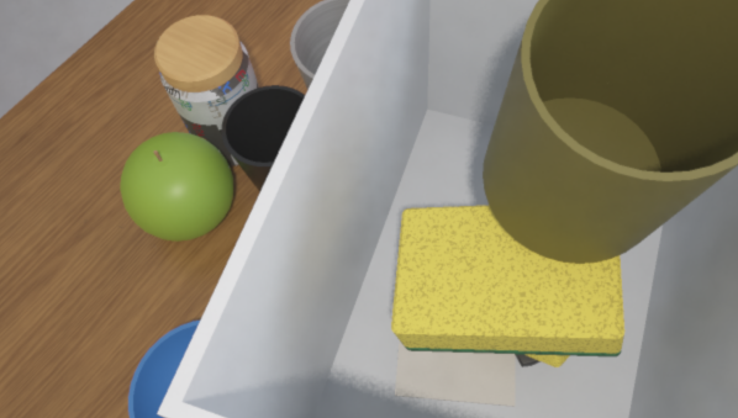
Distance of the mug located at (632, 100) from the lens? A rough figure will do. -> 33 cm
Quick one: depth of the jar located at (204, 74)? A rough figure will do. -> 42 cm
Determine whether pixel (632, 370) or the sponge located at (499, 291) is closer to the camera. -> the sponge located at (499, 291)
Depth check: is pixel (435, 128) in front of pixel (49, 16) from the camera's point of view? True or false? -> true
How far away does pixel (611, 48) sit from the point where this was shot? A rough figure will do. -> 30 cm
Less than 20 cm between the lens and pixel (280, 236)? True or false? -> false
